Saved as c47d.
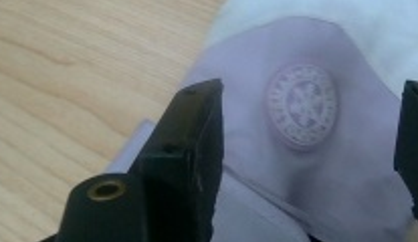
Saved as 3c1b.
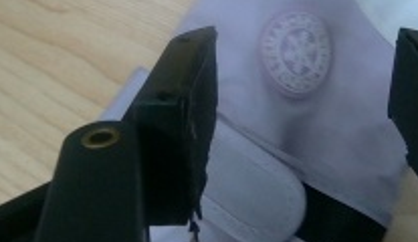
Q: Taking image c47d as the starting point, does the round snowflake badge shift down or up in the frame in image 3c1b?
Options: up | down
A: up
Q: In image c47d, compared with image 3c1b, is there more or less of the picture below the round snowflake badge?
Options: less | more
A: less
